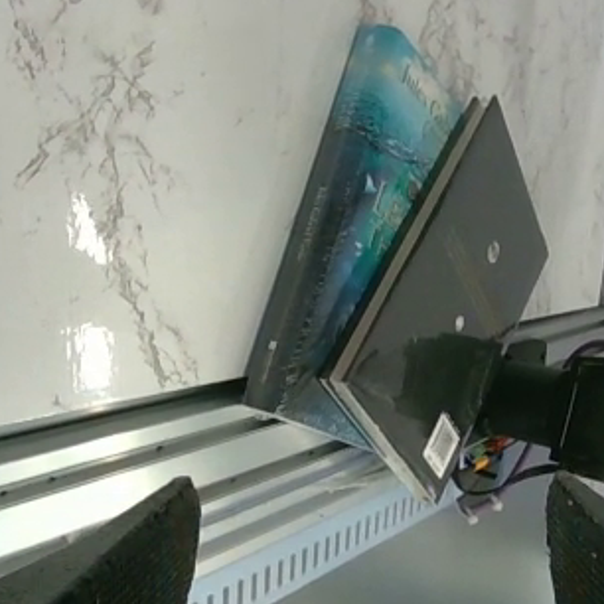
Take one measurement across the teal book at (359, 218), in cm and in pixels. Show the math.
Real size: about 21.4 cm
Edges: (304, 423), (408, 40)
Apparent size = sqrt((408 - 304)^2 + (423 - 40)^2) = 397 px
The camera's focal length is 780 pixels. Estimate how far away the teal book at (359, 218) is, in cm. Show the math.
Depth = focal length * real size / apparent size = 780 * 21.4 / 397 = 42.0 cm
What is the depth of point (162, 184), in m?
0.335
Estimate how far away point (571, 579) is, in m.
0.127
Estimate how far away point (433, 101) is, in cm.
44.7
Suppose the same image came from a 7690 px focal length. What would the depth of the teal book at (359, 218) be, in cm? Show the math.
Depth = focal length * real size / apparent size = 7690 * 21.4 / 397 = 414.5 cm
